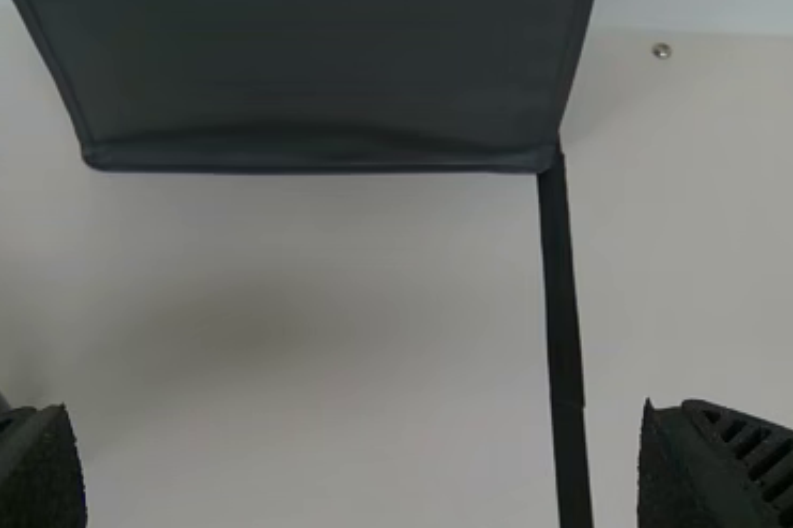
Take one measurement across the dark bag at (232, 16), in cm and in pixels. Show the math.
Real size ≈ 28.9 cm
Edge pixels: (24, 16), (586, 16)
Size in pixels = 586 − 24 = 562 px
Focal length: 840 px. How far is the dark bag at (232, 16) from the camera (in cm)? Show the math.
Distance = focal length × real size / size in pixels = 840 × 28.9 / 562 = 43.2 cm
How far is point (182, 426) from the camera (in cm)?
45.5
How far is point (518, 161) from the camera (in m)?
0.532
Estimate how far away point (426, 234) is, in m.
0.516
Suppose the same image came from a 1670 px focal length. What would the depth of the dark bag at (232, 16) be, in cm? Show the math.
Distance = focal length × real size / size in pixels = 1670 × 28.9 / 562 = 85.9 cm
